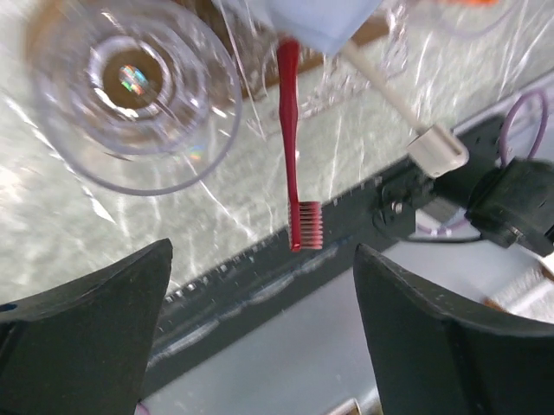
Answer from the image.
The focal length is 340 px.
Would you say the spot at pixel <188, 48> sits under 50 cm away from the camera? yes
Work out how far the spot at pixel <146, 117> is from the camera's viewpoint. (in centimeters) 22.4 cm
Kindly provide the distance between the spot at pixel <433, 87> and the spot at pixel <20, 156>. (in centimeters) 38.2 cm
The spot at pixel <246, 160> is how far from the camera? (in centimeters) 30.8 cm
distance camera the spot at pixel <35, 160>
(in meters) 0.238 m
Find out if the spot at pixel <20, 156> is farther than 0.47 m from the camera no
